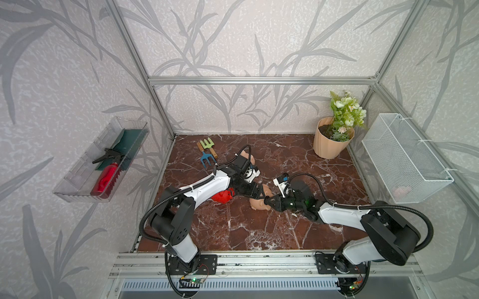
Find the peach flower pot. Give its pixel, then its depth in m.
(325, 147), 1.004 m
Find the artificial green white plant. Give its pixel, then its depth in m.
(348, 114), 0.889 m
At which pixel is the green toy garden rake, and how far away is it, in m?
(209, 145), 1.155 m
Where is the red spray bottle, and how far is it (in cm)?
(105, 180), 59.9 cm
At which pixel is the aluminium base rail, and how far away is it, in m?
(293, 275), 0.731 m
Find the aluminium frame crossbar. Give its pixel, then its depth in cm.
(154, 81), 94.9 cm
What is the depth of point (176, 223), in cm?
45.4
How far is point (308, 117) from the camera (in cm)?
117.8
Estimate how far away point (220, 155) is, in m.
1.12
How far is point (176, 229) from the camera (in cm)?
45.0
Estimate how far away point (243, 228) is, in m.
0.85
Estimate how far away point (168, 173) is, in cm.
104.1
